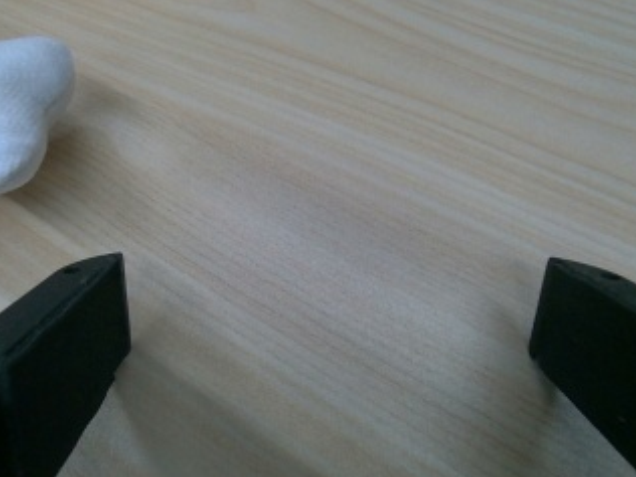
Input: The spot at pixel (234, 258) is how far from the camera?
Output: 4.3 in
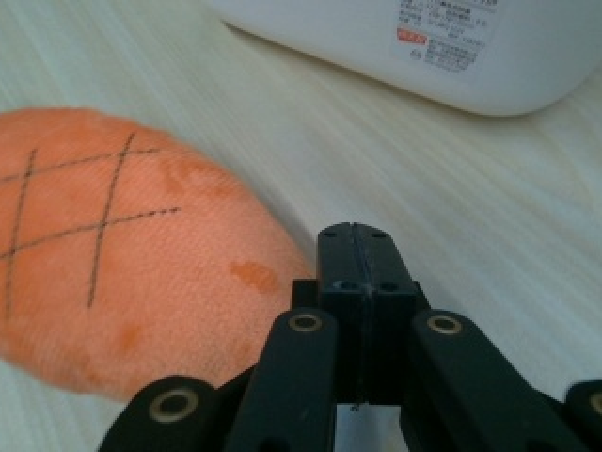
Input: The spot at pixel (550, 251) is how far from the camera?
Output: 5.3 in
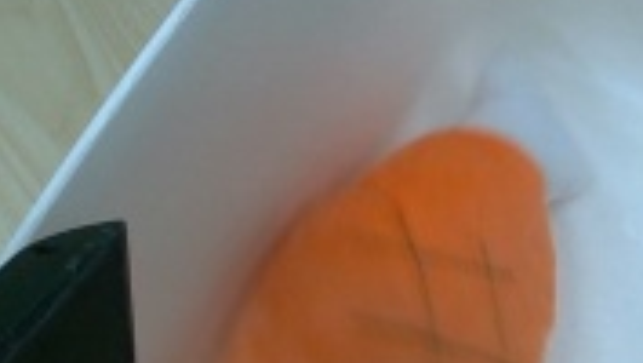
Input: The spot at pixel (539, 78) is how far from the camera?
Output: 10.1 in
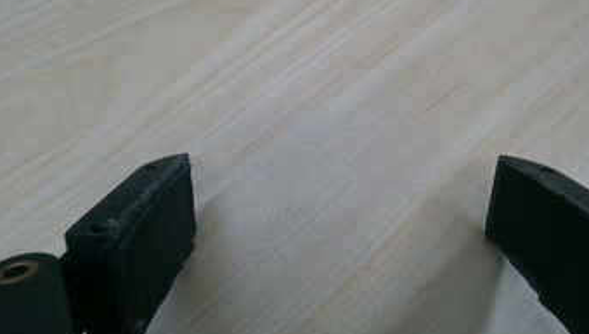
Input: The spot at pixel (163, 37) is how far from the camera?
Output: 5.5 in
